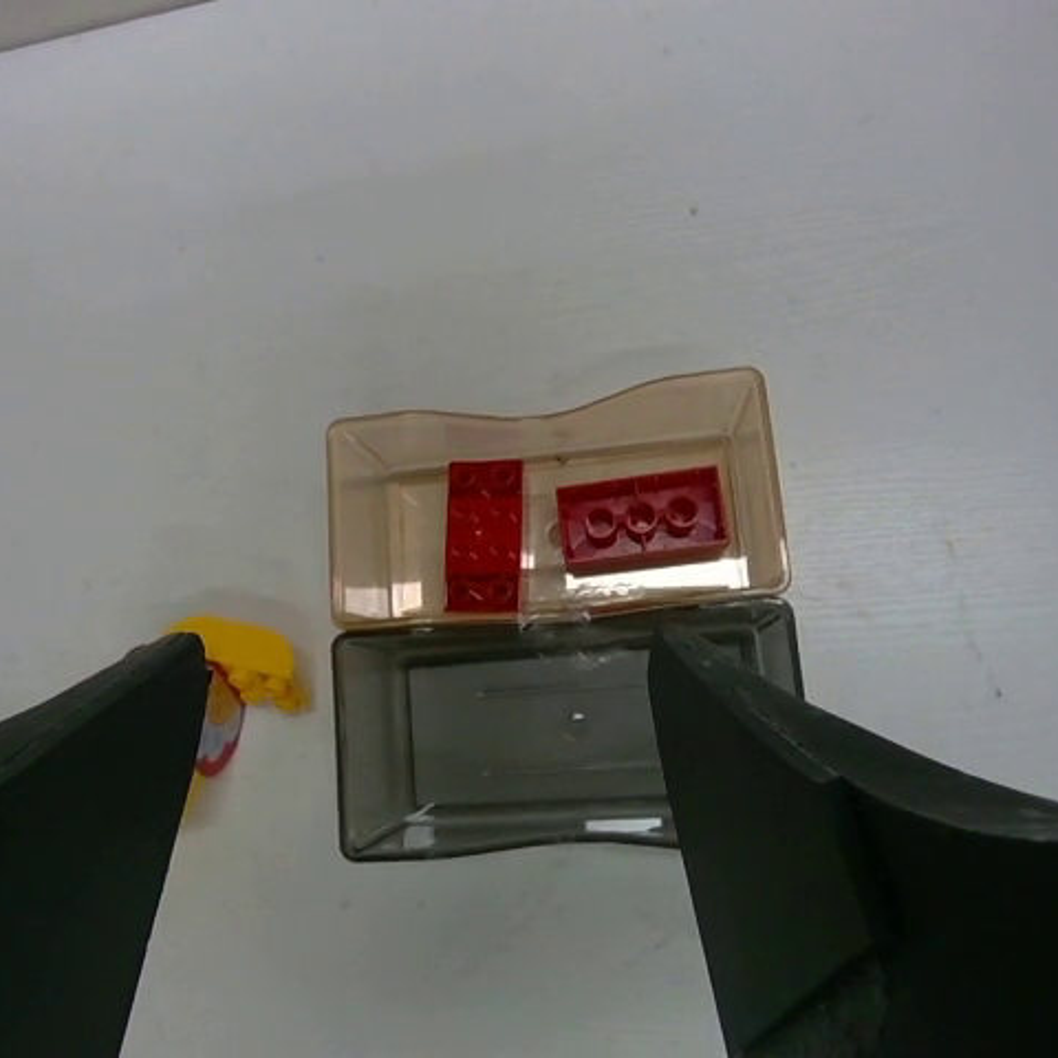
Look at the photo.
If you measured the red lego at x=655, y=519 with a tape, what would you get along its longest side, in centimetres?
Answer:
6.4
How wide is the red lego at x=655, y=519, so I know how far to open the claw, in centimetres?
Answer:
3.5
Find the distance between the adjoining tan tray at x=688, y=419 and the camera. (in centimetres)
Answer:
34.0
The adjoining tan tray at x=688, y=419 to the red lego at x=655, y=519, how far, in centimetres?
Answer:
4.1
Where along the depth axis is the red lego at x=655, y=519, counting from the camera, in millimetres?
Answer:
340
